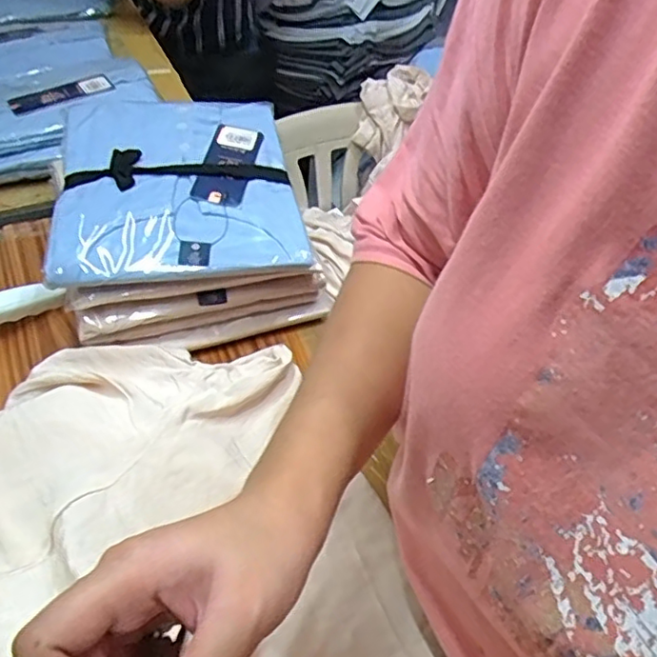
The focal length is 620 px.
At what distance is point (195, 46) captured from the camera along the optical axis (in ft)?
3.505

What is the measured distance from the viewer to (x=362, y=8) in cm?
160.3

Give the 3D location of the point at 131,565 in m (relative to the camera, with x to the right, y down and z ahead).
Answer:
(-0.066, 0.080, 0.206)

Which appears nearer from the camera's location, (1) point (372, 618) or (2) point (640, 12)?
(2) point (640, 12)

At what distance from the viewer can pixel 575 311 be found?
21.1cm

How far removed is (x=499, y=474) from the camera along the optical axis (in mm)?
236

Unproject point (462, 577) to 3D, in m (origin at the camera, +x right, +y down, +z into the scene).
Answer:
(0.060, 0.113, 0.286)

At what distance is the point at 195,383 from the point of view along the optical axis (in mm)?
500

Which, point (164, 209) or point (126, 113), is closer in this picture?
point (164, 209)

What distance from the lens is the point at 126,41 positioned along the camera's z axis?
941 millimetres

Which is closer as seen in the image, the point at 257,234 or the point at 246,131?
the point at 257,234

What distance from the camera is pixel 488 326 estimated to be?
0.234 metres

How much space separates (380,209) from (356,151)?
0.776 m

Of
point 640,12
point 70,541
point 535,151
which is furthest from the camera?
point 70,541

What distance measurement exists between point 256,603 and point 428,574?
6.59 inches

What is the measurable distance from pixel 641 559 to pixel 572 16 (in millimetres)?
176

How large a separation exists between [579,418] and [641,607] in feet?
0.196

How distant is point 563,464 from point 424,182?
0.171m

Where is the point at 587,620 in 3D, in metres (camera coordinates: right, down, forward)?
(0.086, 0.098, 0.214)

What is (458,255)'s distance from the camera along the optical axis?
0.804ft

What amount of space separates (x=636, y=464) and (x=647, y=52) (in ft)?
0.414

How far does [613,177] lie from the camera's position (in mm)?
195

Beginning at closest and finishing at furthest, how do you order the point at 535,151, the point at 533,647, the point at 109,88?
the point at 535,151
the point at 533,647
the point at 109,88
